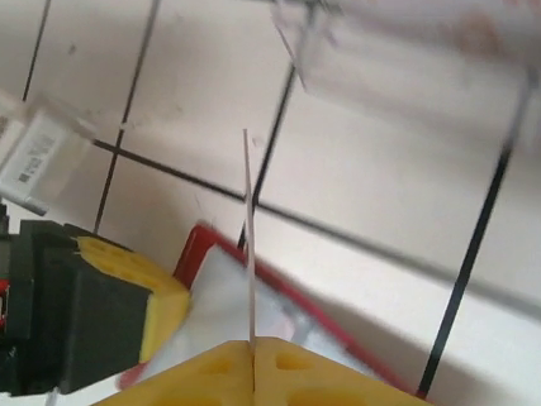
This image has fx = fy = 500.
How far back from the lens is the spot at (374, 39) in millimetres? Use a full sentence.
From the look of it, the spot at (374, 39) is 218 millimetres from the camera.

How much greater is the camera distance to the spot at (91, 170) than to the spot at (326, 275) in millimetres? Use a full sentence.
Relative to the spot at (326, 275), the spot at (91, 170) is further back by 74 millimetres.

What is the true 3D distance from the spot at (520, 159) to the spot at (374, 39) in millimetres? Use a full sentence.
A straight line from the spot at (520, 159) to the spot at (374, 39) would be 78 millimetres long.

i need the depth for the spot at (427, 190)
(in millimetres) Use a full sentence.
The spot at (427, 190) appears at a camera distance of 208 millimetres.

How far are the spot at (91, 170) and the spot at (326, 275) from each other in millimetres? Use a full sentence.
Measured point to point, the spot at (91, 170) and the spot at (326, 275) are 163 millimetres apart.

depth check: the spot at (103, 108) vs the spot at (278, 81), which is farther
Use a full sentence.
Measured from the camera, the farther of the spot at (103, 108) and the spot at (278, 81) is the spot at (103, 108).

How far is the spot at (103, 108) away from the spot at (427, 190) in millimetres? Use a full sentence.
As the crow flies, the spot at (103, 108) to the spot at (427, 190) is 197 millimetres.

